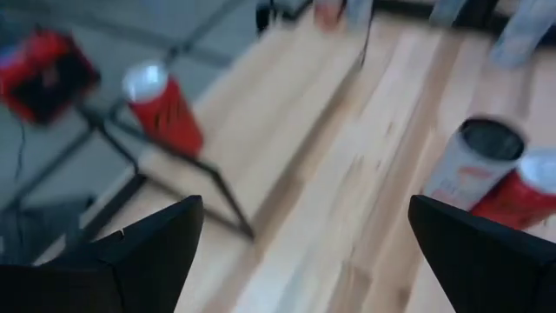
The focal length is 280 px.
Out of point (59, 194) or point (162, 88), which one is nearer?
point (162, 88)

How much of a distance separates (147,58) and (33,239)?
1.664 meters

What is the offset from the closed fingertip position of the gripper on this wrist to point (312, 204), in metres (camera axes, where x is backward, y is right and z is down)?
(-0.296, 0.035, 0.046)

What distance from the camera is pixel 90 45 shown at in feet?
7.139

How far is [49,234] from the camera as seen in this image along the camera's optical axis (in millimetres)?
687

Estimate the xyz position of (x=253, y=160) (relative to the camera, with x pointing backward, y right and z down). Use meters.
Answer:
(-0.405, -0.039, 0.001)

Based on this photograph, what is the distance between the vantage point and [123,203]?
431 mm

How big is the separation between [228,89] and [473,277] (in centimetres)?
47.4

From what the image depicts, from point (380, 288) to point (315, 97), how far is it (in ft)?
0.961

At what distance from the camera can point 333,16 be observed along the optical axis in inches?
24.77

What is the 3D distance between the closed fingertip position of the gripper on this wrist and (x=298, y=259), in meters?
0.276

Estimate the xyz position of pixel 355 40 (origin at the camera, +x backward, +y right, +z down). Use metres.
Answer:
(-0.614, 0.165, -0.261)

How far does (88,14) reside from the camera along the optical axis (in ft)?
8.221

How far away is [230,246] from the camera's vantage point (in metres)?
0.381

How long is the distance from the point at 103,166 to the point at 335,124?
1.402 m

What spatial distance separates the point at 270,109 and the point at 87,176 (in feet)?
4.542

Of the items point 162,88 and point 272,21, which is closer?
point 162,88

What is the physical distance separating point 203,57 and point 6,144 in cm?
126.6

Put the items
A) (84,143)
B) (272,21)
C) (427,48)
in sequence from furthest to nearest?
(84,143), (272,21), (427,48)

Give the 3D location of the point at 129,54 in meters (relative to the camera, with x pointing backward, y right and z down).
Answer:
(-2.061, -1.120, -0.775)

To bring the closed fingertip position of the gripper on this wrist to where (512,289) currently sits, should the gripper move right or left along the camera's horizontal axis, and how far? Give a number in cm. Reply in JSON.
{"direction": "right", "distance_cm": 4.4}

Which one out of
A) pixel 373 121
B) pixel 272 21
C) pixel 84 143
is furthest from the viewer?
pixel 84 143

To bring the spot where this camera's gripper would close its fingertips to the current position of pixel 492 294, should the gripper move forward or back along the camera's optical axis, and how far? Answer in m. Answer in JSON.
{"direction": "back", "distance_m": 0.039}

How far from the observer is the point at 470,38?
0.580m

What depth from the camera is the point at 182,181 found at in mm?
396

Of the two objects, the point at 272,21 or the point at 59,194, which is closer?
the point at 272,21

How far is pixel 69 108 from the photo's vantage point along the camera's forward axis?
1703 millimetres
